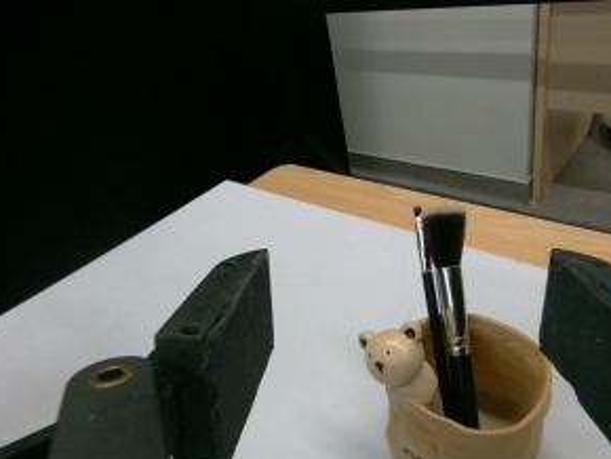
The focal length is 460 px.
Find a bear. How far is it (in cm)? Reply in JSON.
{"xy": [397, 367], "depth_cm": 19.9}
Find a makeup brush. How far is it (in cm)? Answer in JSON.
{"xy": [445, 217], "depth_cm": 23.2}
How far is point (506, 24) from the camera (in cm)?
126.8
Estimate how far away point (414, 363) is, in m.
0.20
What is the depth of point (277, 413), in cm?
30.4
